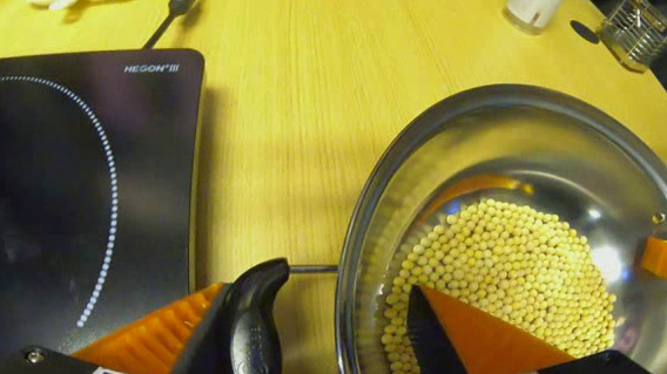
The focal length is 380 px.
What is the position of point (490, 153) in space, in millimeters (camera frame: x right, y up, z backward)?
(91, 20, -203)

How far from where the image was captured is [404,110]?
272 millimetres

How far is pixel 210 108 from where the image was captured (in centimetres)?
24.1

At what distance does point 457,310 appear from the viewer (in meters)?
0.126

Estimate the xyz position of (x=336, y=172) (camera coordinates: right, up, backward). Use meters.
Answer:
(0.002, 0.010, -0.237)

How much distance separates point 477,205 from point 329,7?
24.7cm

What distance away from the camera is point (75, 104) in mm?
166

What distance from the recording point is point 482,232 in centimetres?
21.0

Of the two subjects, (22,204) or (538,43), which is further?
(538,43)

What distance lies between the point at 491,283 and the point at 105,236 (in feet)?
0.655

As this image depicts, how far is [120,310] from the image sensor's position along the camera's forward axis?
128 millimetres

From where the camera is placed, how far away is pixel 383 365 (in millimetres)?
163

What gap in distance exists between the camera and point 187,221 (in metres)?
0.153

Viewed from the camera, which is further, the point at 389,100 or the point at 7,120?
the point at 389,100

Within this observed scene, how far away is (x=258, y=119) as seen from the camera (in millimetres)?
244

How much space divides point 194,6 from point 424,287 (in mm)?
318

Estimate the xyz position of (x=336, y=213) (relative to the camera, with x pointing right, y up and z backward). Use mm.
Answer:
(2, -19, -223)

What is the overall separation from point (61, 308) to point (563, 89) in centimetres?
44.9

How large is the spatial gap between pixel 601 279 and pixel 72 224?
0.313 meters

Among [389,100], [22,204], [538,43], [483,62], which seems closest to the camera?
[22,204]

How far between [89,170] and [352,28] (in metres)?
0.258

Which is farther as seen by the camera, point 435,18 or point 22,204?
point 435,18

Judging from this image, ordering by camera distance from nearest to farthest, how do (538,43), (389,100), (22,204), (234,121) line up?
(22,204), (234,121), (389,100), (538,43)
